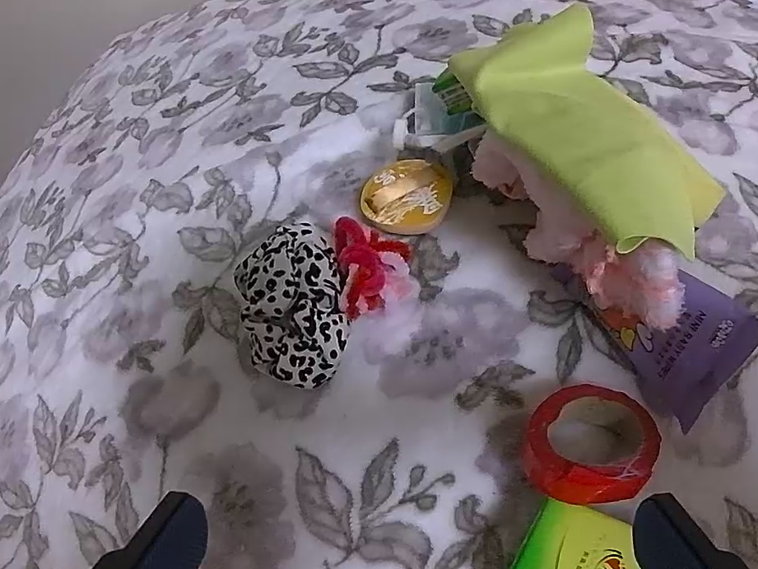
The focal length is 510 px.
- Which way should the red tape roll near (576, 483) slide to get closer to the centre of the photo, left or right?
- left
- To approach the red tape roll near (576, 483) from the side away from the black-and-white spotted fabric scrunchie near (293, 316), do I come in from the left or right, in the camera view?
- right
